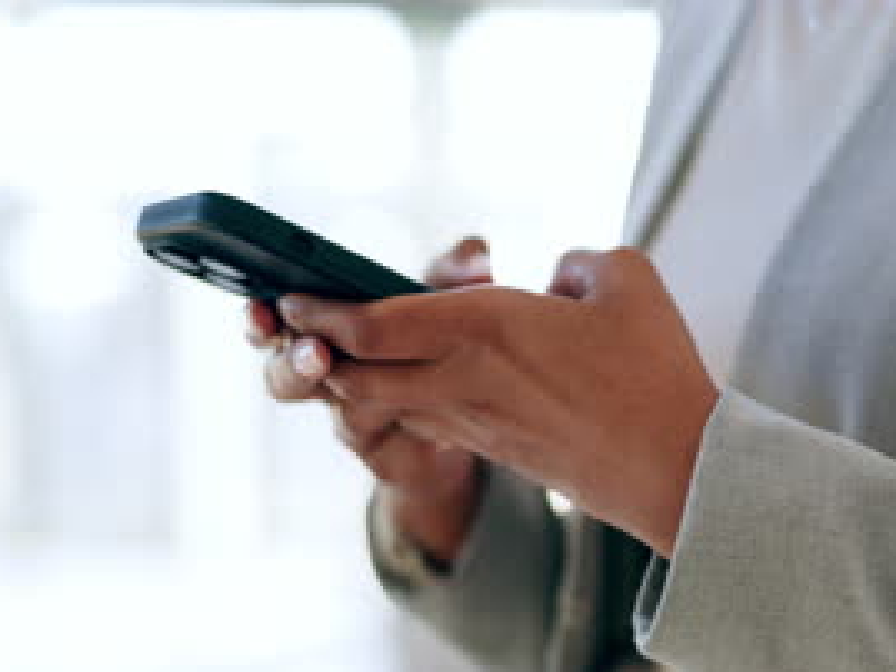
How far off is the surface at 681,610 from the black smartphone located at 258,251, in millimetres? 204
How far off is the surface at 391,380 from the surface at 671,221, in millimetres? 266
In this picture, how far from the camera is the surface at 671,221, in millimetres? 1110
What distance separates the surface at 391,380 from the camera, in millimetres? 882
